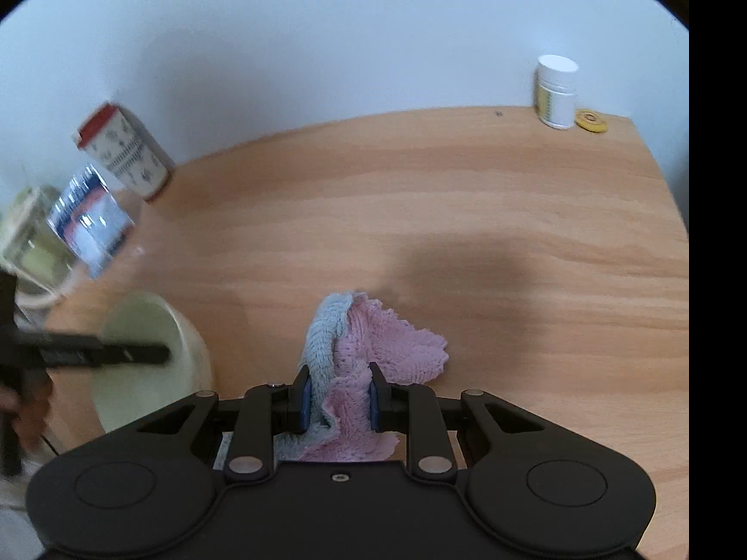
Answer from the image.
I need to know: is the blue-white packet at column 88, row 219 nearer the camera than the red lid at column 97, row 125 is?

no

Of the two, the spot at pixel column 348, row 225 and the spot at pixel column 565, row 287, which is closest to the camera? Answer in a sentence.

Between the spot at pixel column 348, row 225 and the spot at pixel column 565, row 287, the one that comes first in depth is the spot at pixel column 565, row 287.

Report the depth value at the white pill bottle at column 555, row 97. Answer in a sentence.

The range from the camera to the white pill bottle at column 555, row 97 is 7.6in.

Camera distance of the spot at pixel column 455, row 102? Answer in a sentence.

In camera coordinates, the spot at pixel column 455, row 102 has a depth of 10.9in.

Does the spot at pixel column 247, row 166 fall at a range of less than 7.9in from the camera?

no

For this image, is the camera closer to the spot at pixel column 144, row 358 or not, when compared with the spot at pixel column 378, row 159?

yes

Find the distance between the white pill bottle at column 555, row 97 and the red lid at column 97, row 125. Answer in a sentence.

As the crow flies, the white pill bottle at column 555, row 97 to the red lid at column 97, row 125 is 21.2in.

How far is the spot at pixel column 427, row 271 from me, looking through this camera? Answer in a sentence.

The picture puts the spot at pixel column 427, row 271 at a depth of 8.6in.

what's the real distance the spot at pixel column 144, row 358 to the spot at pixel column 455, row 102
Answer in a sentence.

The 3D distance between the spot at pixel column 144, row 358 and the spot at pixel column 455, row 102 comes to 14.8in.

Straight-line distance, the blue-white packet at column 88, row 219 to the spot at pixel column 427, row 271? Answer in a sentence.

The actual distance between the blue-white packet at column 88, row 219 and the spot at pixel column 427, row 271 is close to 19.5in.

